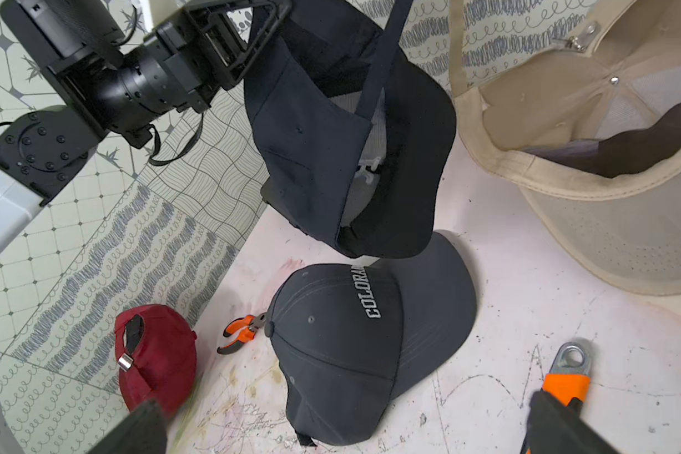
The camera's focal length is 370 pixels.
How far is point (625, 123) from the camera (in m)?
0.368
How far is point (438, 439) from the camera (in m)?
0.334
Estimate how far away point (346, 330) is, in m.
0.368
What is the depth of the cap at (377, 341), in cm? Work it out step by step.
True span ≈ 20.0 cm
Opposite edges: (280, 367), (474, 317)
Span in pixels = sqrt((474 - 280)^2 + (367 - 317)^2) = 200 px
Distance = focal length * true span / span in pixels = 370 * 20.0 / 200 = 37.0 cm
